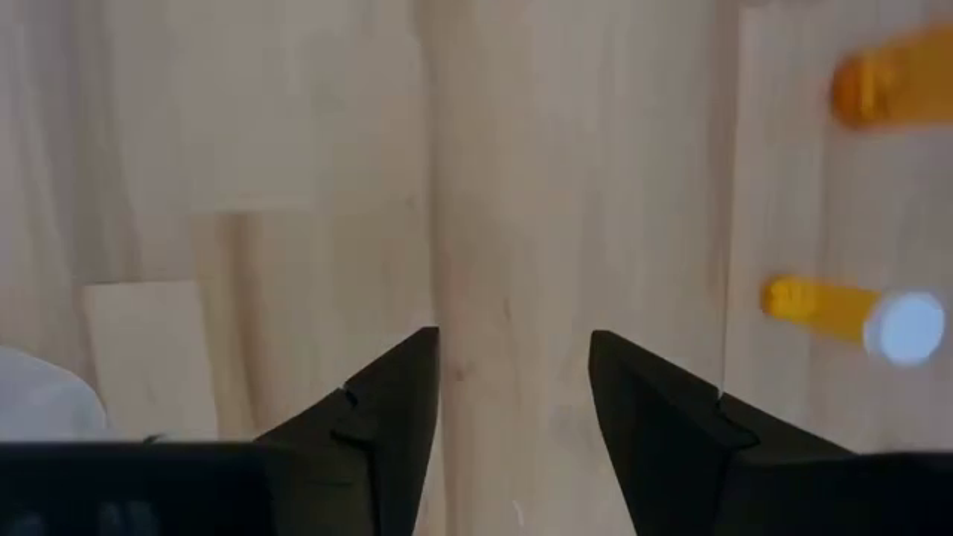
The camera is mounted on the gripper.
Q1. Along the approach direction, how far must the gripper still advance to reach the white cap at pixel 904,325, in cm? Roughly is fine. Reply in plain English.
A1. Looking down the gripper's axis, the fingertips are behind the white cap at pixel 904,325 by 7 cm.

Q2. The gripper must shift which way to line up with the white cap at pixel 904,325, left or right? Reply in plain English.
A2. Relative to the end effector, the white cap at pixel 904,325 falls on the right.

